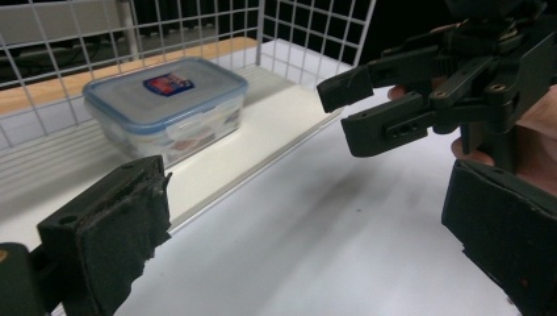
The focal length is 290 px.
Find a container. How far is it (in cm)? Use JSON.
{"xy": [167, 105], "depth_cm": 22.4}
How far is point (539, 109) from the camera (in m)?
0.160
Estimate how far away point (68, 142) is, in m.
0.251
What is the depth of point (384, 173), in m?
0.298
